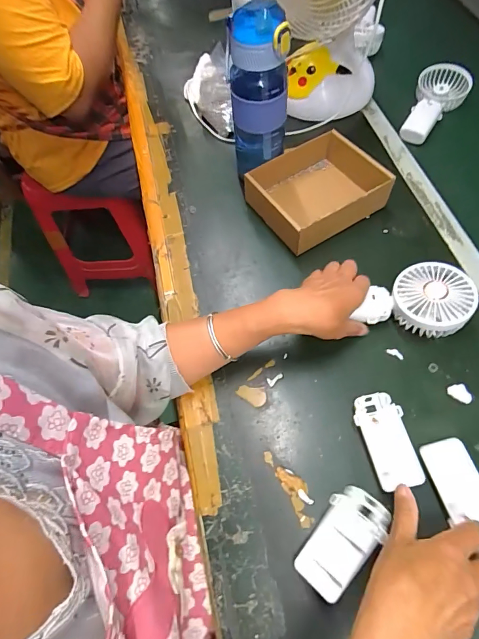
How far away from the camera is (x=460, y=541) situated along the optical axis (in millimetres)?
292

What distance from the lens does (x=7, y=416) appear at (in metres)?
0.219

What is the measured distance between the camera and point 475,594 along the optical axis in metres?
0.265

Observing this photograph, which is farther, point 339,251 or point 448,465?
point 339,251

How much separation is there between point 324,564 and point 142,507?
17.5 cm

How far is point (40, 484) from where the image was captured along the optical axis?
0.220 meters

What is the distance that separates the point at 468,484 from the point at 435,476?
0.098ft

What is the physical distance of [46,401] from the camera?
0.243 m

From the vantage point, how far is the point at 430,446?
1.239ft

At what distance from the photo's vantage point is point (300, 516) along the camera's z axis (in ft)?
1.207

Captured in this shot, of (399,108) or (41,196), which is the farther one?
(41,196)

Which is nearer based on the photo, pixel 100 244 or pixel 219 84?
pixel 219 84

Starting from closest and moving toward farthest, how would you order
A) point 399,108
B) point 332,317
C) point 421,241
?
1. point 332,317
2. point 421,241
3. point 399,108

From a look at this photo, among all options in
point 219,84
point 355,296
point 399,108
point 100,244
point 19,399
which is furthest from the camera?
point 100,244

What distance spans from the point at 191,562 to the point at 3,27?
0.779 m

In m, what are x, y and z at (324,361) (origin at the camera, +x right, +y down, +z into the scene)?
(0.103, 0.050, 0.446)

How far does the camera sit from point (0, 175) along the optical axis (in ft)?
4.780

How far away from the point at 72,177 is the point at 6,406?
0.777 metres

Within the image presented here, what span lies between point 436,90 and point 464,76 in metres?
0.048

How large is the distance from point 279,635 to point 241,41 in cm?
59.8

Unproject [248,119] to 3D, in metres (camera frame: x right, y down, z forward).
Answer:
(0.013, -0.264, 0.486)

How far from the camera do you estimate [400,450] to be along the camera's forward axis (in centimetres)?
37.9

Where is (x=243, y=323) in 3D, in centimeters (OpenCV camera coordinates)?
(0.4, 0.4, 38.6)
